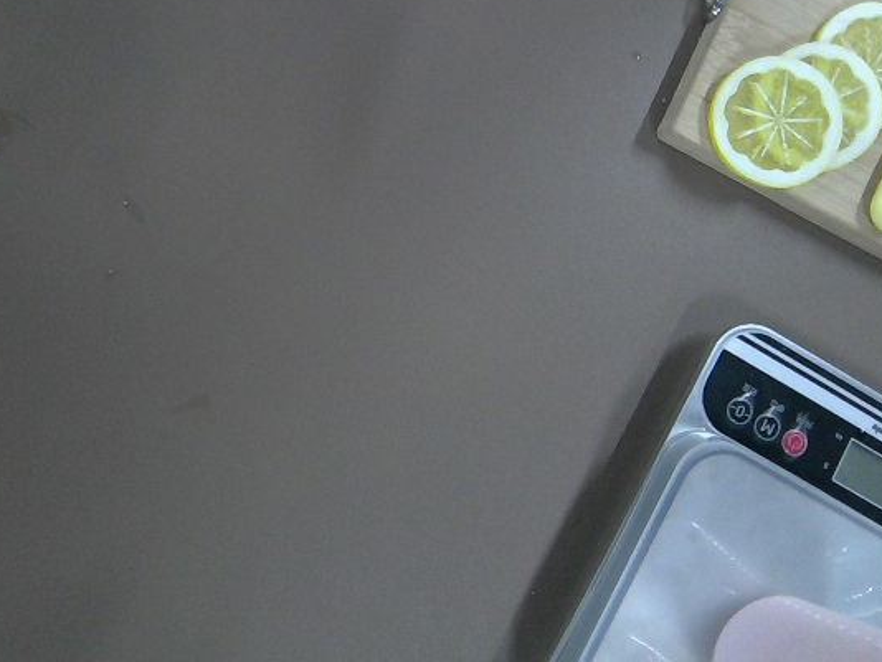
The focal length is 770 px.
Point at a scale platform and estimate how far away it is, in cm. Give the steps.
Pixel: (772, 492)
Endpoints: (726, 334), (726, 623)
Size in the image = 623 - 334 = 289 px
Real size ≈ 12.0 cm
Distance from the camera = focal length · real size / size in the image = 770 · 12.0 / 289 = 32.0 cm
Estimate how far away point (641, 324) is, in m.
0.354
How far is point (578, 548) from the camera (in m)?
0.348
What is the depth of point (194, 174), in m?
0.337
